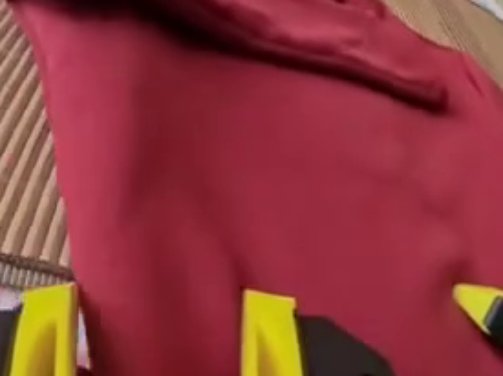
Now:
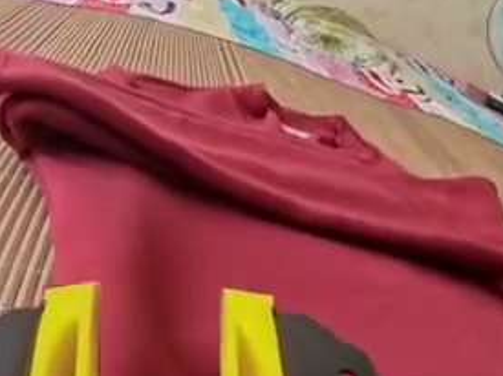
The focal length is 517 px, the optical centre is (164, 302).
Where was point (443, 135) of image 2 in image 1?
[482, 29]
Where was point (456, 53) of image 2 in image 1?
out of view
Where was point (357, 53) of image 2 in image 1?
out of view
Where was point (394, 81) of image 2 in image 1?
out of view
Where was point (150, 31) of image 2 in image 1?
out of view
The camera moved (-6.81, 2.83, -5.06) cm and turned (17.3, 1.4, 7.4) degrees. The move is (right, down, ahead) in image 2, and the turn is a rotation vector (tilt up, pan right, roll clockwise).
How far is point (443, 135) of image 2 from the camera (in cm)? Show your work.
Match in image 1: (482, 29)
Lens distortion: too large to triangulate
Depth ~ 82.8 cm
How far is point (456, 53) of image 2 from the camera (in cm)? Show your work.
Match in image 1: out of view, so can't triangulate
Depth ~ 150.2 cm
